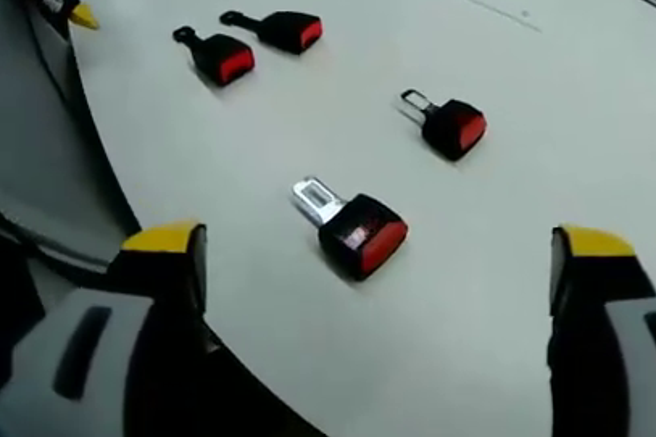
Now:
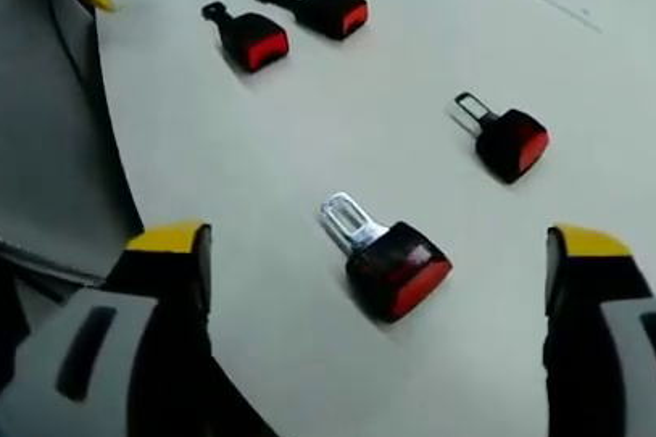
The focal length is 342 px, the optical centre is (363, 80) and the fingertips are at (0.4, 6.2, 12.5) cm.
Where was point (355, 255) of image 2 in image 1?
[324, 225]
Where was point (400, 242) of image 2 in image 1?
[363, 211]
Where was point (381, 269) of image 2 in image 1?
[349, 235]
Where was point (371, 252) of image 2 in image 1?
[338, 221]
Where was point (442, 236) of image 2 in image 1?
[398, 206]
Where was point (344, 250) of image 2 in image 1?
[314, 223]
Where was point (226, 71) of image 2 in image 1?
[200, 86]
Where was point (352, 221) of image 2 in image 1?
[319, 200]
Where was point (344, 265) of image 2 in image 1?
[315, 234]
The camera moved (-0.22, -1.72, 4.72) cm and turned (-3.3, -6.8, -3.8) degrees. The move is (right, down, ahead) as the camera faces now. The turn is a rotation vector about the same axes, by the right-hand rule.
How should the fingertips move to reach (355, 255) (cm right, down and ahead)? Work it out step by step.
Same point in image 1: (324, 225)
Lens distortion: too large to triangulate
Estimated depth ≈ 18.0 cm
Right of the camera ≈ -0.5 cm
Down from the camera ≈ 10.1 cm
From the fingertips = (right, down, depth) - fingertips = (-0.5, 10.1, 18.0) - (0.4, 6.2, 12.5) = (-0.9, 3.9, 5.5) cm
Between the fingers? no
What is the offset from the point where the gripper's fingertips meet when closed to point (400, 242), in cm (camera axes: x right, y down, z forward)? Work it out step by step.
Same point in image 1: (363, 211)
Lens distortion: too large to triangulate
Estimated depth ≈ 18.2 cm
Right of the camera ≈ 2.2 cm
Down from the camera ≈ 9.4 cm
From the fingertips = (right, down, depth) - fingertips = (2.2, 9.4, 18.2) - (0.4, 6.2, 12.5) = (1.8, 3.2, 5.7) cm
Between the fingers? no
